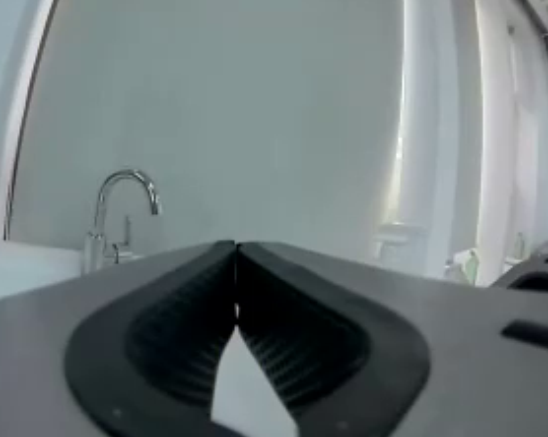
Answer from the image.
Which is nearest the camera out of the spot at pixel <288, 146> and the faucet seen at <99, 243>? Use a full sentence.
Between the spot at pixel <288, 146> and the faucet seen at <99, 243>, the one closer to the camera is the faucet seen at <99, 243>.
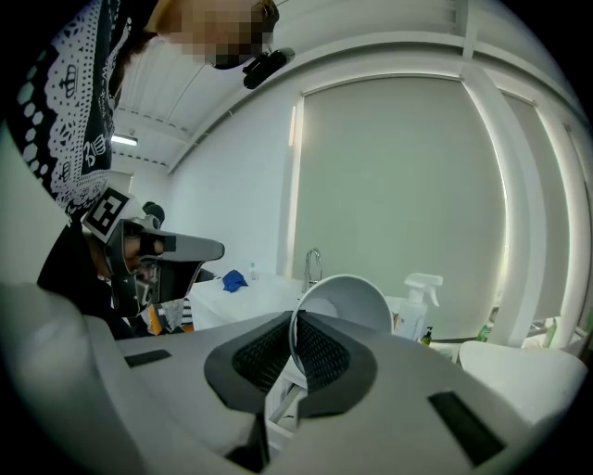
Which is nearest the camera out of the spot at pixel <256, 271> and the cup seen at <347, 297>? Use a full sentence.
Between the spot at pixel <256, 271> and the cup seen at <347, 297>, the one closer to the camera is the cup seen at <347, 297>.
